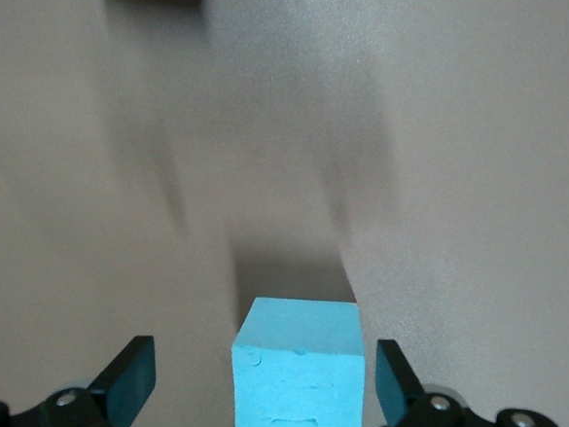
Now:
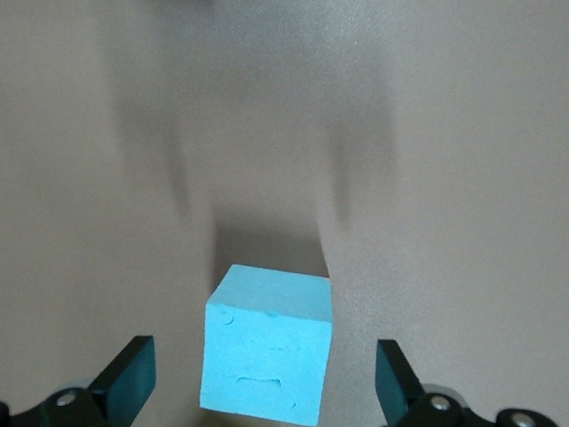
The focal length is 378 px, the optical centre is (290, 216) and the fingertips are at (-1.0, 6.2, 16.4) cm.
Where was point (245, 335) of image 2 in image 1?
[275, 375]
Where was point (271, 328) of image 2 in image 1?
[301, 366]
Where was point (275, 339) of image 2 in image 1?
[307, 378]
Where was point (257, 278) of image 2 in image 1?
[282, 311]
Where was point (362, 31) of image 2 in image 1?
[363, 48]
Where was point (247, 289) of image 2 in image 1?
[273, 325]
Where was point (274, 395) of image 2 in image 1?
out of view
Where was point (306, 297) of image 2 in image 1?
[335, 328]
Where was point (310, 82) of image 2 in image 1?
[316, 105]
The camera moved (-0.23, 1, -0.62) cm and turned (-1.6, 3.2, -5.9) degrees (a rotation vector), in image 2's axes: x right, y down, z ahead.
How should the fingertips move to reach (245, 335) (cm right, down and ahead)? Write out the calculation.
Same point in image 1: (275, 375)
Lens distortion: small
Without the rotation = (275, 375) rotated by (1.6, -3.2, 5.9) degrees = (238, 360)
Disparity in y = 360 − 335 = 25 px
Pixels from centre = 360 − 216 = 144 px
Depth = (focal length × move down − pixels from centre × move ahead) / disparity = (378 × 1 − 144 × (-0.62)) / 25 = (378 − (-89.28)) / 25 = 467.28 / 25 = 18.7 cm
Right of the camera = (x − centre x) × depth / focal length = (245 − 290) × 18.7 / 378 = -2.2 cm
Down from the camera = (y − centre y) × depth / focal length = (335 − 216) × 18.7 / 378 = 5.9 cm
Offset = (right, down, depth) − fingertips = (-2.2, 5.9, 18.7) − (-1.0, 6.2, 16.4) = (-1.2, -0.3, 2.3) cm
Between the fingers? no
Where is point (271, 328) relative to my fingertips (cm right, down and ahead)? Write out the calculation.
Same point in image 1: (301, 366)
Lens distortion: small
Without the rotation = (301, 366) rotated by (1.6, -3.2, 5.9) degrees = (265, 353)
Disparity in y = 353 − 328 = 25 px
Pixels from centre = 353 − 216 = 137 px
Depth = (focal length × move down − pixels from centre × move ahead) / disparity = (378 × 1 − 137 × (-0.62)) / 25 = (378 − (-84.94)) / 25 = 462.94 / 25 = 18.5 cm
Right of the camera = (x − centre x) × depth / focal length = (271 − 290) × 18.5 / 378 = -0.9 cm
Down from the camera = (y − centre y) × depth / focal length = (328 − 216) × 18.5 / 378 = 5.5 cm
Offset = (right, down, depth) − fingertips = (-0.9, 5.5, 18.5) − (-1.0, 6.2, 16.4) = (0.1, -0.7, 2.1) cm
Between the fingers? no
